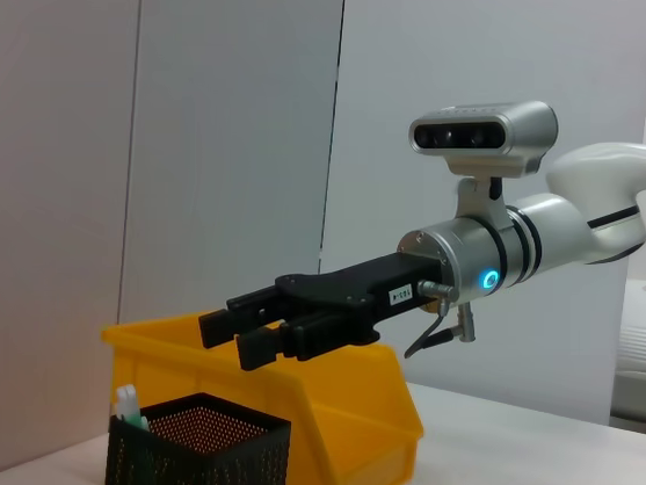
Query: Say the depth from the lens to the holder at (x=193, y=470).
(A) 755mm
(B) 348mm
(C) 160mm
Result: (B)
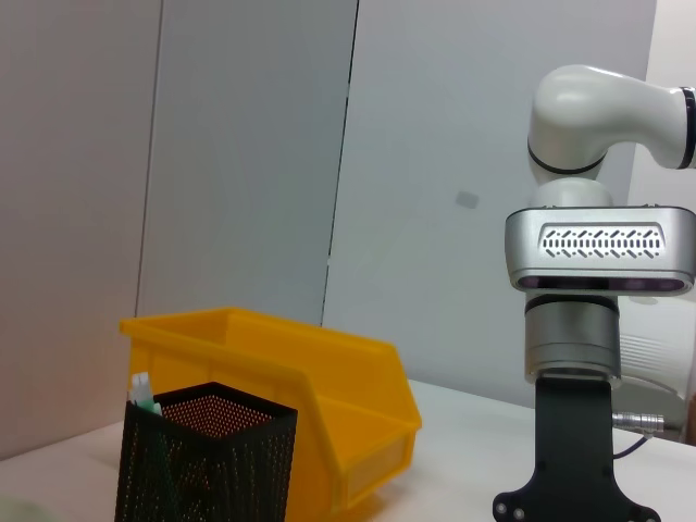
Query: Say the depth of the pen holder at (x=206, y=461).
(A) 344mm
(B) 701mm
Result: (A)
